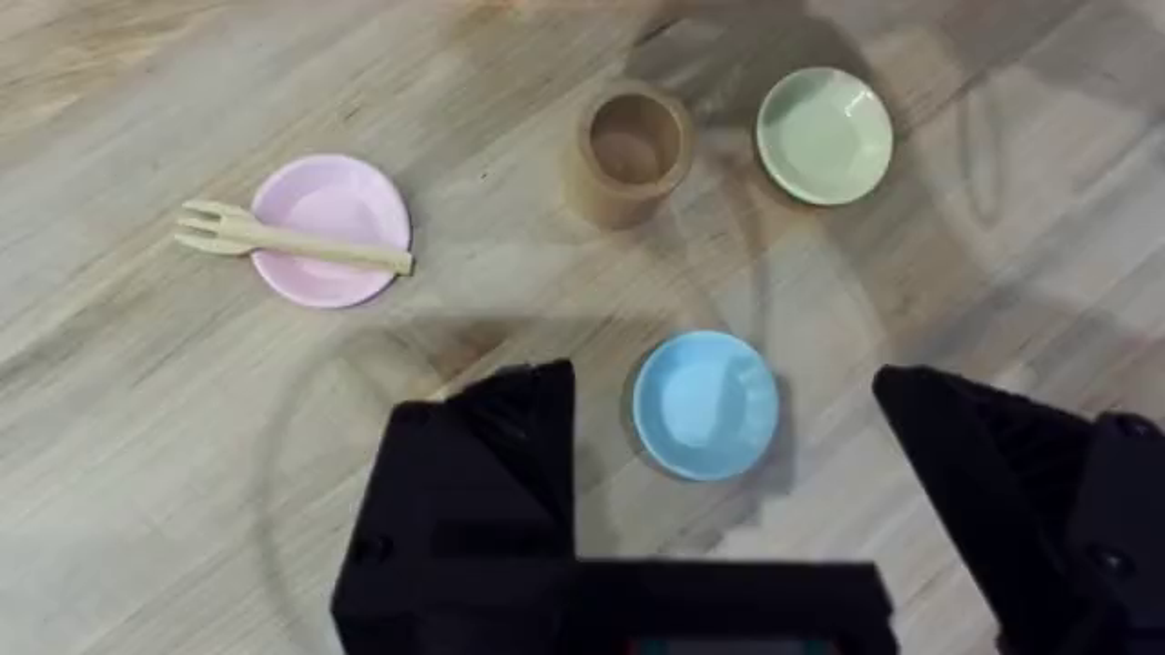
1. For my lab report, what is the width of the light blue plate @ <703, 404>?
0.08 metres.
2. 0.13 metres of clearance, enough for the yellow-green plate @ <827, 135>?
Yes.
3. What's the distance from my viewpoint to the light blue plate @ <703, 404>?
0.36 metres.
